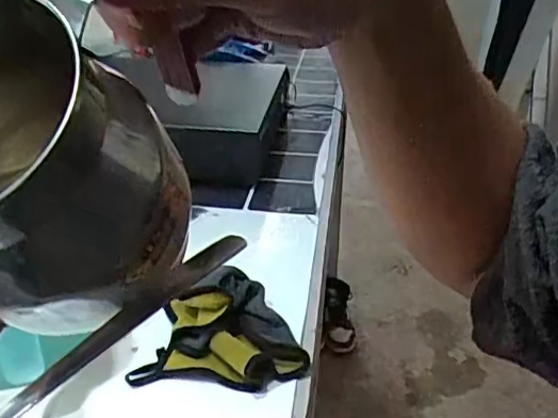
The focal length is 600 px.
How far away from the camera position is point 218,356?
1.774 ft

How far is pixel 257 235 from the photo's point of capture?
804 millimetres

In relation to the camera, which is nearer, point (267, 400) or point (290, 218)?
point (267, 400)

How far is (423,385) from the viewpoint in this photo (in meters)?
2.007

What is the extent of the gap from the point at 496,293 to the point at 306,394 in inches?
9.07

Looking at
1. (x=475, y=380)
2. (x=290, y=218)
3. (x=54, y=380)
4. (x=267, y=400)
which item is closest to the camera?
(x=54, y=380)

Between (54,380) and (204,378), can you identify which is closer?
(54,380)

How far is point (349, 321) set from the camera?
210.1cm

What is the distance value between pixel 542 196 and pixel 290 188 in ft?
1.880

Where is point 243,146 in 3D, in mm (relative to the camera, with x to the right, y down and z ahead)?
(-51, -90, 858)

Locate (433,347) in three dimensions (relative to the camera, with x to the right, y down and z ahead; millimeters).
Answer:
(538, 479, 2073)

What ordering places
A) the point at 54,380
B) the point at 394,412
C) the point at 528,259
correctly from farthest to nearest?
the point at 394,412
the point at 528,259
the point at 54,380

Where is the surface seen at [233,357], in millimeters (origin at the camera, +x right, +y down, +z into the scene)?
(-41, 135, 541)

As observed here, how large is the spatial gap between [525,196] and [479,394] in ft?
5.666

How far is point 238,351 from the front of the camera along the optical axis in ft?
1.787

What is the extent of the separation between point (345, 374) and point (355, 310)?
24.8 centimetres

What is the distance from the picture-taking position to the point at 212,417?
49.8cm

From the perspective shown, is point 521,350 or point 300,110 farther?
point 300,110

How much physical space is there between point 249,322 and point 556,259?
1.063 ft

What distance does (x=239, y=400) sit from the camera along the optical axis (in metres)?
0.517

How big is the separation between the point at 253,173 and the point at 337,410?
1153 mm

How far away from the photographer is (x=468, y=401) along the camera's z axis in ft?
6.083

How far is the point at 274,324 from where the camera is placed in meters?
0.580
